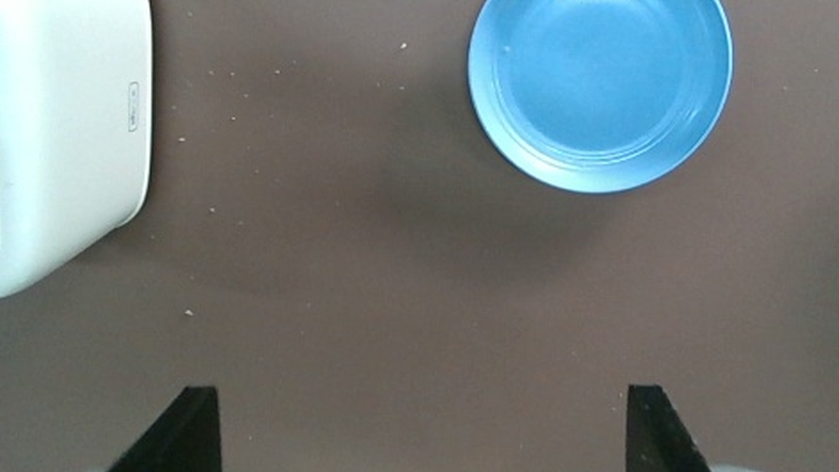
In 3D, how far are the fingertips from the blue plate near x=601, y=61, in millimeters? 411mm
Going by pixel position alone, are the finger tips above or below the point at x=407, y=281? below
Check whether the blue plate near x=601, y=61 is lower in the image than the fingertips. no
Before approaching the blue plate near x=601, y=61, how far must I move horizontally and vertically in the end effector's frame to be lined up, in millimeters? 113mm to the right, 90mm up
